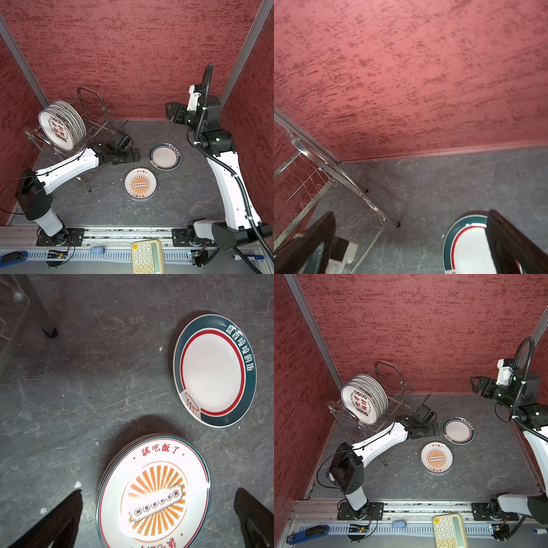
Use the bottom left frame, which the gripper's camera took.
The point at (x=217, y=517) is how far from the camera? 29.7 cm
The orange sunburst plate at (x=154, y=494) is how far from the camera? 23.4 cm
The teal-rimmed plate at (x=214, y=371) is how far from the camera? 28.9 cm
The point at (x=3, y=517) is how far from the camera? 21.8 cm
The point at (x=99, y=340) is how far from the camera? 24.7 cm
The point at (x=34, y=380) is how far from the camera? 22.7 cm
